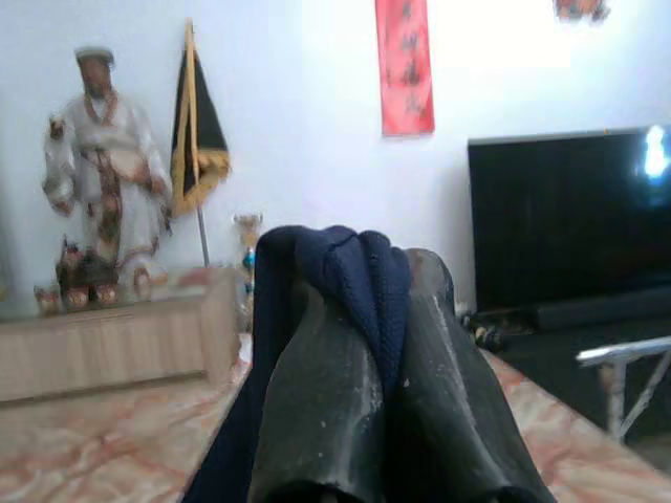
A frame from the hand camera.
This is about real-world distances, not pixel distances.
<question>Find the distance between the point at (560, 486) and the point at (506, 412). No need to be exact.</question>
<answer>500 millimeters</answer>
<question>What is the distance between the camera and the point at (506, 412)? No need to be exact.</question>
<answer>62 millimeters</answer>
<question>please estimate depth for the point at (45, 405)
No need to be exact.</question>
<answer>897 millimeters</answer>
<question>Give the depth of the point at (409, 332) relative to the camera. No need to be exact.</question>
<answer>66 millimeters</answer>
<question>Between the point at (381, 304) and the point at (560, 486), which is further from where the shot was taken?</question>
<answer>the point at (560, 486)</answer>
